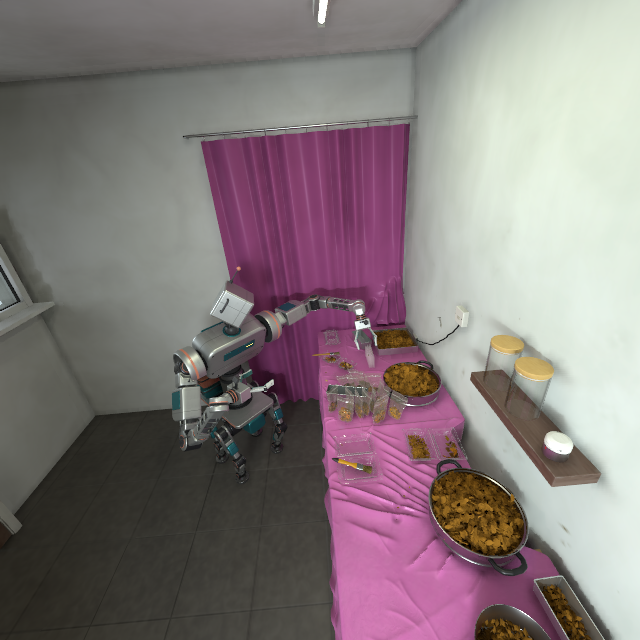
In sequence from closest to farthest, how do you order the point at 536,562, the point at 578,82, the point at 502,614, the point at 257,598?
the point at 578,82 → the point at 502,614 → the point at 536,562 → the point at 257,598

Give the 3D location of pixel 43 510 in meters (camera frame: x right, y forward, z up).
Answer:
(-1.876, 2.108, -1.293)

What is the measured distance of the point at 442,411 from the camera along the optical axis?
1622mm

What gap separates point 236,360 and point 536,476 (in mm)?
1493

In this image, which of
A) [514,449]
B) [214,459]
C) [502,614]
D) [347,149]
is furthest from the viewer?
[214,459]

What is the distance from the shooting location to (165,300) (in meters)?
2.429

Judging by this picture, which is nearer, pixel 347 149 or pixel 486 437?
pixel 486 437

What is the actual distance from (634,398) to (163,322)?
8.818 ft

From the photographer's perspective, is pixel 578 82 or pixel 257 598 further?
pixel 257 598

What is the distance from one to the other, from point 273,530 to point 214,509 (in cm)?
43.2

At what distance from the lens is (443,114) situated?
5.033 ft

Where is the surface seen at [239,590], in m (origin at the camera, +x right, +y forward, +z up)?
(-0.421, 1.625, -1.415)

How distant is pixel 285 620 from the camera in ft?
4.934

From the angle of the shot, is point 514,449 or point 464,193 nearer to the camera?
point 514,449

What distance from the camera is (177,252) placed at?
226.5 centimetres

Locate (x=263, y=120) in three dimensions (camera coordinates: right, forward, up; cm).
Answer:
(-35.0, 192.2, 123.5)

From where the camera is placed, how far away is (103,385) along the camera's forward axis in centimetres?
276.7

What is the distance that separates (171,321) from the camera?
2.513 m

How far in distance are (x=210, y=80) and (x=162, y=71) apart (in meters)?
0.270

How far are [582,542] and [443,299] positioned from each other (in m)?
1.130

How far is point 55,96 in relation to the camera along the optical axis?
1.821 metres

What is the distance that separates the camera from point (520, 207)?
103.8cm

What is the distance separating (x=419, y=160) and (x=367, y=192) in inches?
14.15
